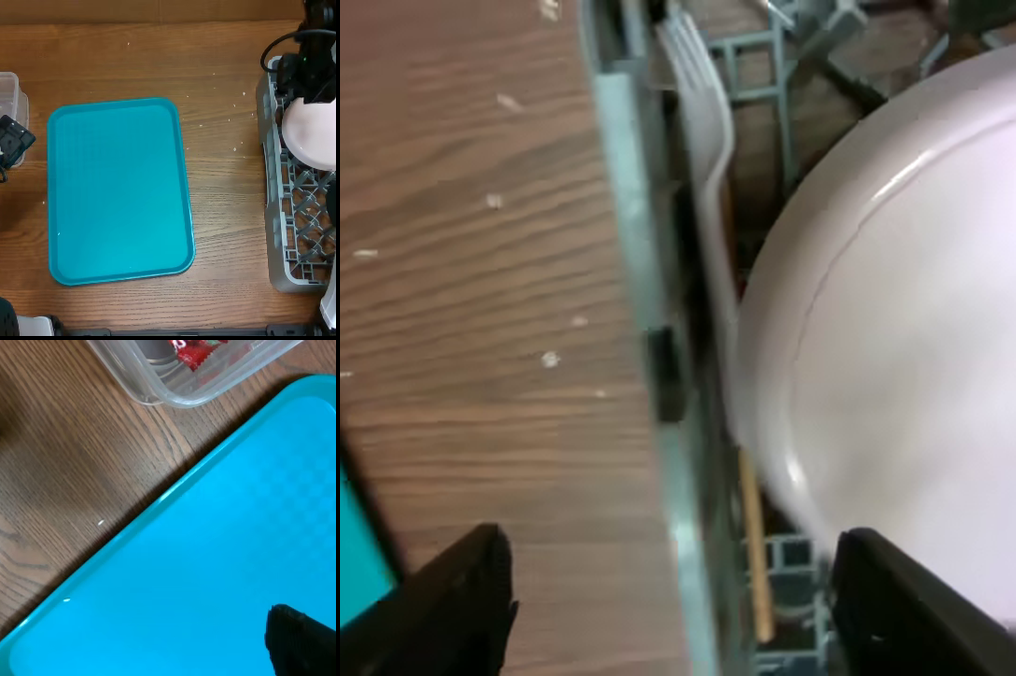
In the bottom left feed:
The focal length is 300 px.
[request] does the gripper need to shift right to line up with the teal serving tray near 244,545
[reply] Yes.
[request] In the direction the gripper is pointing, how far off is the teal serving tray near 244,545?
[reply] Roughly 0.17 metres.
